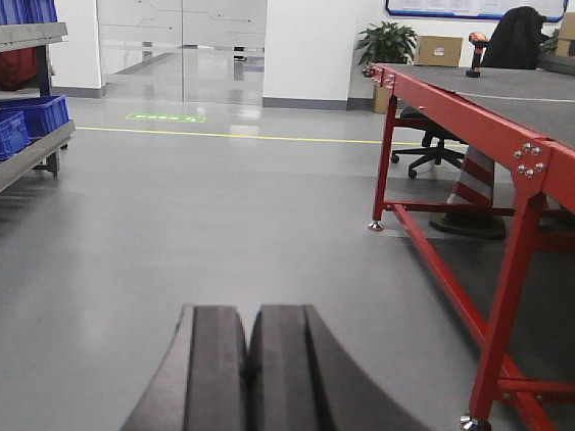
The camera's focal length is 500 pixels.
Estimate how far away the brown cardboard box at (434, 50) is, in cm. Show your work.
Physical size ≈ 23.2 cm
Endpoints: (416, 49), (460, 52)
Apparent size = sqrt((460 - 416)^2 + (52 - 49)^2) = 44 px
Distance = focal length * physical size / apparent size = 500 * 23.2 / 44 = 263.6 cm
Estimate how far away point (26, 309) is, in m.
1.778
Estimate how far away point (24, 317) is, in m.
1.733
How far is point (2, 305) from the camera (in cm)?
179.2
